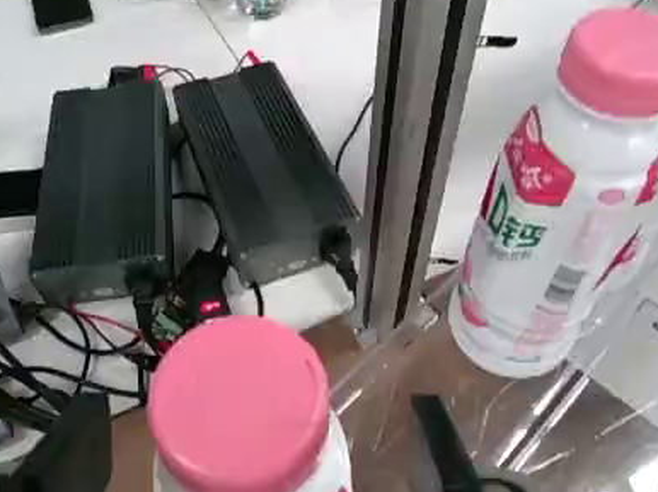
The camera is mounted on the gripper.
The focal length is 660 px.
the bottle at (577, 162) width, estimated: 2.1 in
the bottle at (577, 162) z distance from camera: 9.3 in
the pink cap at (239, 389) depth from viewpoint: 5.6 in
